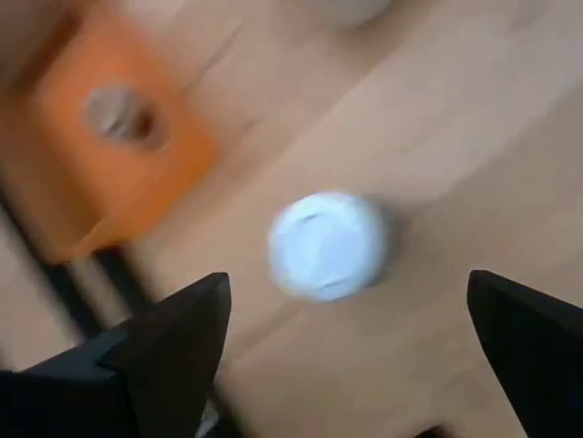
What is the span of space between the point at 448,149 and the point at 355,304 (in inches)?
4.68

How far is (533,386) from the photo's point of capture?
77 millimetres

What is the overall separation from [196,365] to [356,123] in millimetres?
209

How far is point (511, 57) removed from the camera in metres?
0.230

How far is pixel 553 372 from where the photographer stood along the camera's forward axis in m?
0.071

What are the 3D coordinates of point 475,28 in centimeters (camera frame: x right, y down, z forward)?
(11.3, -11.6, 23.5)

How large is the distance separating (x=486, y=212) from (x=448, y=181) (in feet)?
0.096

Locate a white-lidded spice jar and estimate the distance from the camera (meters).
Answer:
(327, 245), 0.161 meters

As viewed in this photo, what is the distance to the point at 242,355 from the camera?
0.982 feet

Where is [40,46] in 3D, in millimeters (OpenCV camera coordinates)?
(-208, -143, 335)

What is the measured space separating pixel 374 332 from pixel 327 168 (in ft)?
0.382

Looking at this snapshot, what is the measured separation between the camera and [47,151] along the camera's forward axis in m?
0.329

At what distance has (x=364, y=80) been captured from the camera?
0.851ft

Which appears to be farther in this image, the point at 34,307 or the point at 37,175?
the point at 34,307

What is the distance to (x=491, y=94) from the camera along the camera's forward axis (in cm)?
23.4

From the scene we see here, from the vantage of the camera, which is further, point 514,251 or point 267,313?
point 267,313

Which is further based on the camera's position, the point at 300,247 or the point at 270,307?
the point at 270,307

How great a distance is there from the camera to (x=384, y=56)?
255 mm
